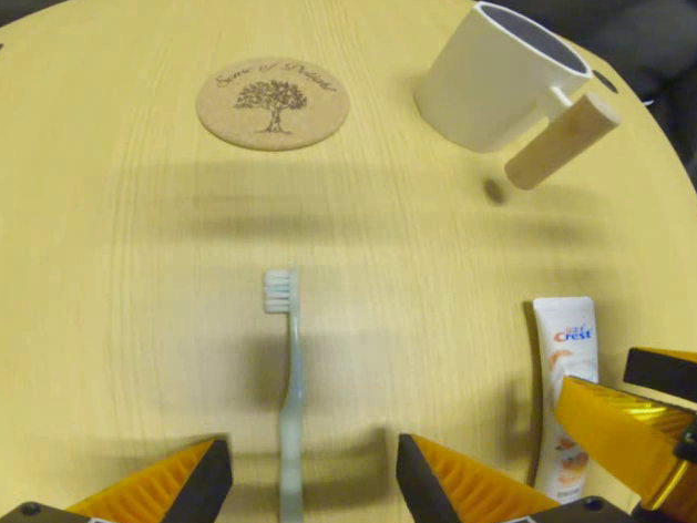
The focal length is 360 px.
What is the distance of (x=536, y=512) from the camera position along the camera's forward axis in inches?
2.75

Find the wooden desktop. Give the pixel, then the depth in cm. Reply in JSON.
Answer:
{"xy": [27, 280], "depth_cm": 12.6}

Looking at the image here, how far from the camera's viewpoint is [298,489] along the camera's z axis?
0.124 metres

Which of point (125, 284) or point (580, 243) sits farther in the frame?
point (580, 243)

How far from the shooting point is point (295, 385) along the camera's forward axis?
142 millimetres

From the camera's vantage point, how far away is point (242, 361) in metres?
0.142

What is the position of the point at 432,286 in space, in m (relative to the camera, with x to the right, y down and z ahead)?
(0.043, 0.014, 0.178)

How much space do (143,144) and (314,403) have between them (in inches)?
7.10

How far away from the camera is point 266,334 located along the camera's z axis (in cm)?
14.9

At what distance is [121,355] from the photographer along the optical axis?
0.423 feet

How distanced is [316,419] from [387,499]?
0.204 feet

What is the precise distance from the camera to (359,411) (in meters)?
0.147

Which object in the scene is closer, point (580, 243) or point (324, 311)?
point (324, 311)

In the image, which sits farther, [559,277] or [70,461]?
[559,277]

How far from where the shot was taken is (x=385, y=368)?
6.19 inches

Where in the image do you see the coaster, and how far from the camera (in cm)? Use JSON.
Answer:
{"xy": [272, 103], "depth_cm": 18.9}

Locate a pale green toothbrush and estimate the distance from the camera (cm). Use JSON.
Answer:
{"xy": [290, 424], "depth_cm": 13.4}

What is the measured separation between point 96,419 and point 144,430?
2.5 centimetres

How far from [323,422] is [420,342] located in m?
0.063

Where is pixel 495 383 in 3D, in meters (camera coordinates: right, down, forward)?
(0.081, 0.072, 0.169)
